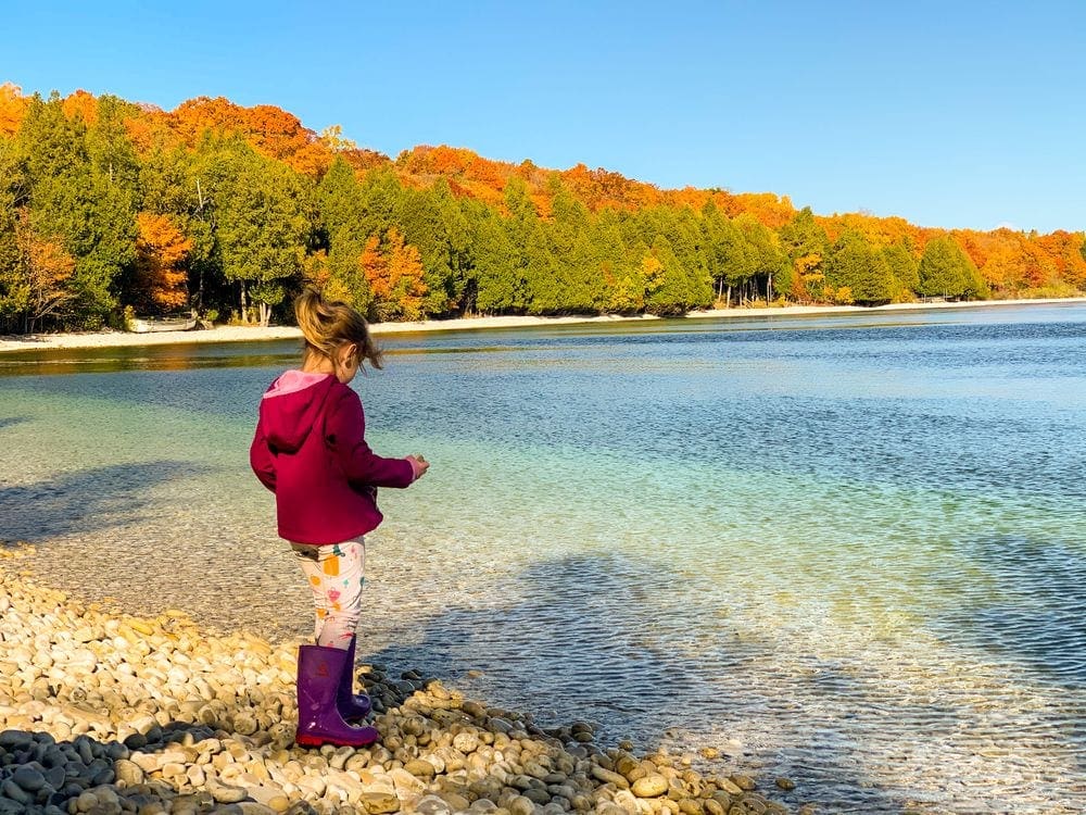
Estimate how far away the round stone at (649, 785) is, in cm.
436.3
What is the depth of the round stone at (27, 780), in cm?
369.5
